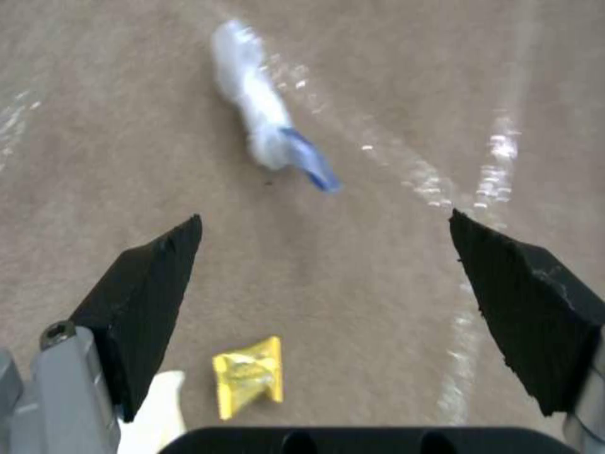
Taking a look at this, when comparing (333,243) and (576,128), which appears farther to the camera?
(576,128)

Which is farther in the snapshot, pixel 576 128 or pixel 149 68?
pixel 576 128

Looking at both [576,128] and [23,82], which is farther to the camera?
[576,128]

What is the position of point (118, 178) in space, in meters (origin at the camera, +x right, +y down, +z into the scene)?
(-0.214, -0.042, 0.355)

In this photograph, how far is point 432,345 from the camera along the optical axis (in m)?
0.43

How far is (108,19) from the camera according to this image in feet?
1.22

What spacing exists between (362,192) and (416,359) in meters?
0.19

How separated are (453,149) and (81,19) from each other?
52.1cm

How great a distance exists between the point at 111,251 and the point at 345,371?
29.8 centimetres

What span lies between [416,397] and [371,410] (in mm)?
68

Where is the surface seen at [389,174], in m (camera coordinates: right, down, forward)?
(0.124, -0.057, 0.446)

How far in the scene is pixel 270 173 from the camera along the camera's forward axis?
1.323 feet

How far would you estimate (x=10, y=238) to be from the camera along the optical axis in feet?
1.06

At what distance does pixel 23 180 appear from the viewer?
32.9 centimetres

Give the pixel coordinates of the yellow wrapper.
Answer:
(248, 376)

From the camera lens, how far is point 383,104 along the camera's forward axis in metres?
0.46

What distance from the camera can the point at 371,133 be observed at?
0.45m

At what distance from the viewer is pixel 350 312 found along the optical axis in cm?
40.6
